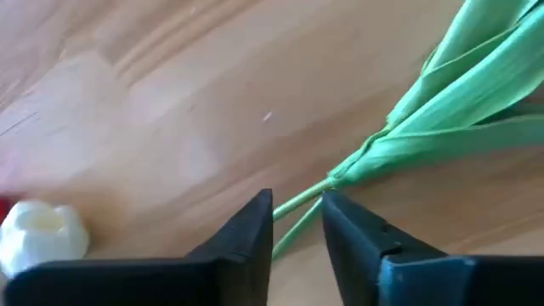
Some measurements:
Prompt: Work out how much the end effector should move sideways and vertically to point at the stem at column 304, row 221. (Unit: cm)
Response: 0.2 centimetres right, then 2.0 centimetres down.

Prompt: how far ahead along the gripper direction is the stem at column 304, row 221
(a) 4.9 centimetres
(b) 2.7 centimetres
(c) 1.5 centimetres
(d) 8.9 centimetres
Response: (c) 1.5 centimetres

